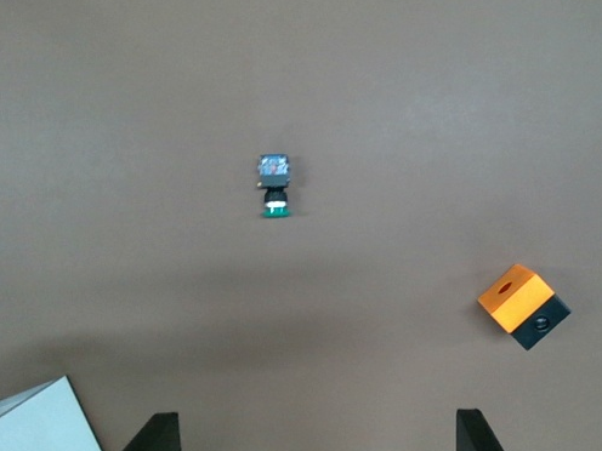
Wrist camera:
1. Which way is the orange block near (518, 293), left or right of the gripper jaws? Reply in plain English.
I'm going with right.
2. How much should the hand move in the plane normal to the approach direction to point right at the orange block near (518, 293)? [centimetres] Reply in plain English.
Move 21.2cm right and 3.9cm down.
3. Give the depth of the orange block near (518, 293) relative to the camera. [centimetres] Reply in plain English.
It's 55.0cm away.
